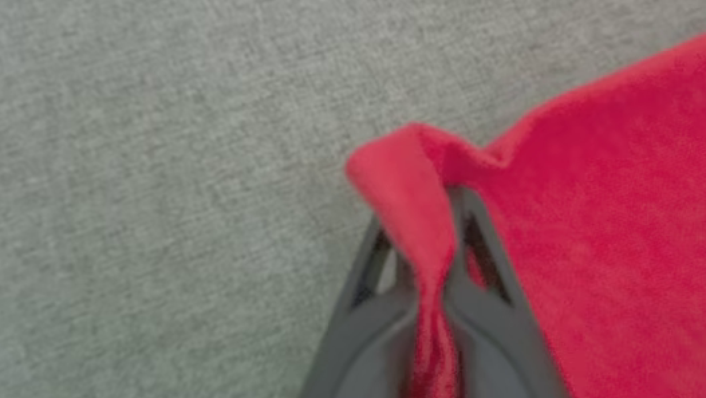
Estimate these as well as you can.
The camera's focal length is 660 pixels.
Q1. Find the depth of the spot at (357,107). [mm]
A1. Approximately 137 mm.

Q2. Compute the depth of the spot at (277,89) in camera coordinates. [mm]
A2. Depth: 140 mm.

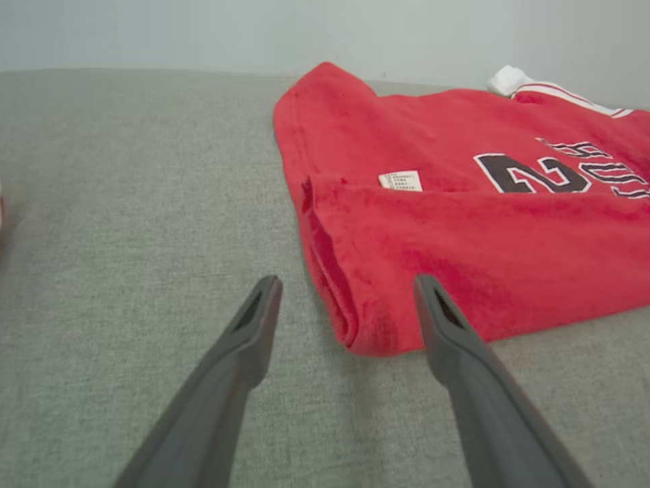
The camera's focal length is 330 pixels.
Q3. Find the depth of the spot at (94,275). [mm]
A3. Approximately 149 mm.

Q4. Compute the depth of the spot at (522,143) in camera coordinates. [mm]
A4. Depth: 225 mm.

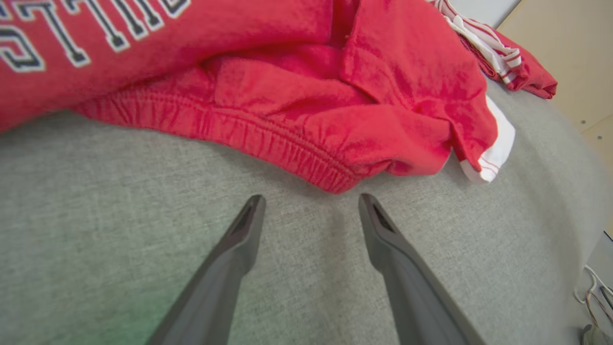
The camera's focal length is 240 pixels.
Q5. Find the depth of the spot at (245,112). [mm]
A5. Approximately 103 mm.

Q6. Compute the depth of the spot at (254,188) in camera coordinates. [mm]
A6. Depth: 108 mm.

